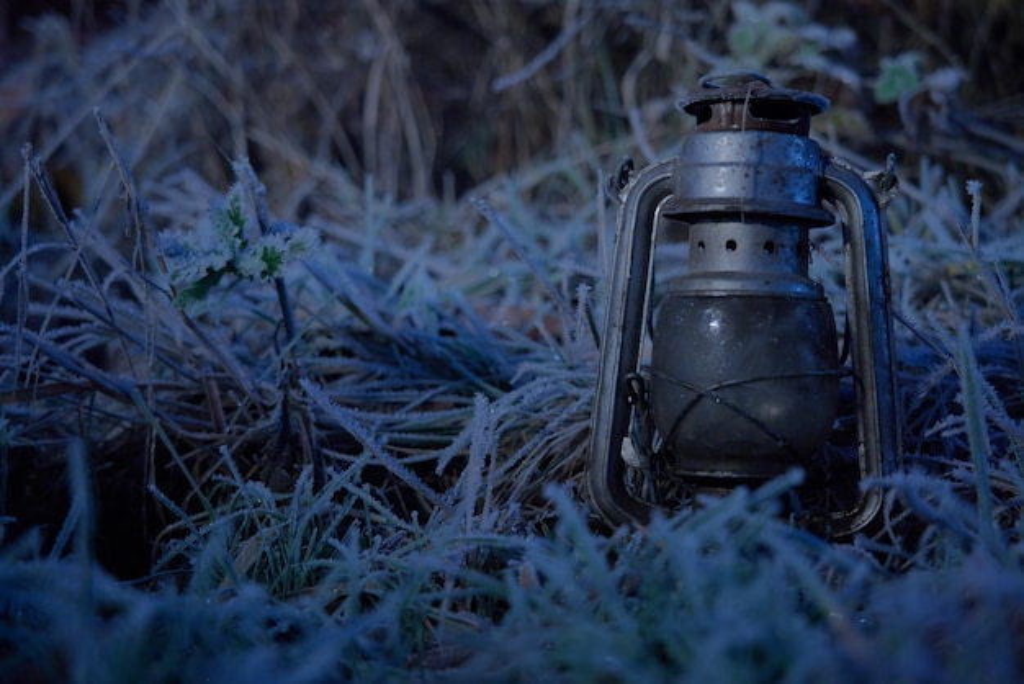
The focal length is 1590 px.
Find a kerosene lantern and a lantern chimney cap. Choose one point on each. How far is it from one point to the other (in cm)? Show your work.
Kerosene lantern: at (745, 315), depth: about 78.1 cm
Lantern chimney cap: at (750, 105), depth: about 79.0 cm
Gap across the image: about 10.4 cm
Depth gap = 79.0 - 78.1 = 0.9 cm
Straight-line distance = sqrt(gap across the image^2 + depth gap^2) = sqrt(10.4^2 + 0.9^2) = 10.4 cm
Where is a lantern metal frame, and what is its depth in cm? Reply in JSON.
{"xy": [637, 313], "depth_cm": 83.2}
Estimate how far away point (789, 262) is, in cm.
79.9
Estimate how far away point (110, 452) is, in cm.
100.6
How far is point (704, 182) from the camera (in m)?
0.793
